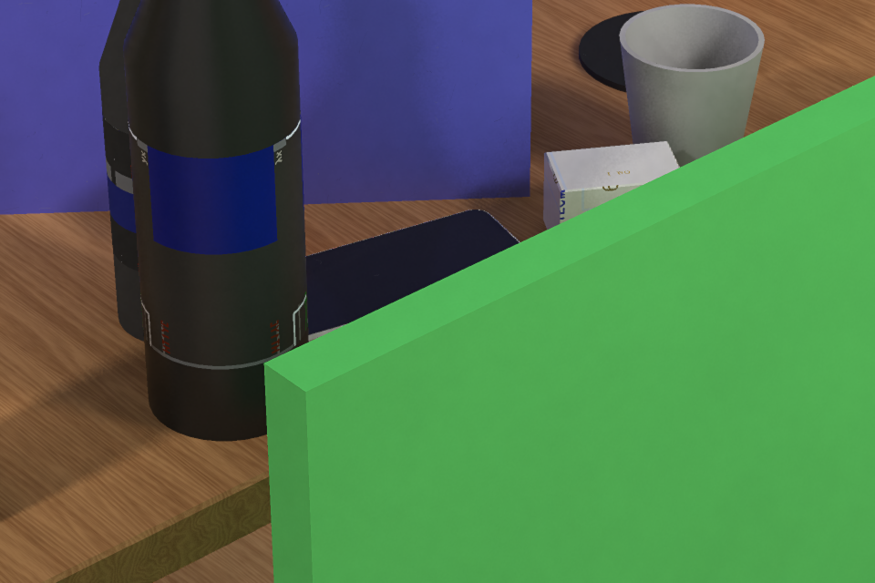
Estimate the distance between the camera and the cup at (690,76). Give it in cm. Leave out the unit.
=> 149
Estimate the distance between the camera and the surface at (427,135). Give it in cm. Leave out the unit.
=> 152
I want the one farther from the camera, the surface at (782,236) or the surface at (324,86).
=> surface at (324,86)
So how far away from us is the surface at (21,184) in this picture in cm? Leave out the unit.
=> 152
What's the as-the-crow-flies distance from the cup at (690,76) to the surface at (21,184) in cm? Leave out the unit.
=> 35
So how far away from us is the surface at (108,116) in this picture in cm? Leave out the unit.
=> 137
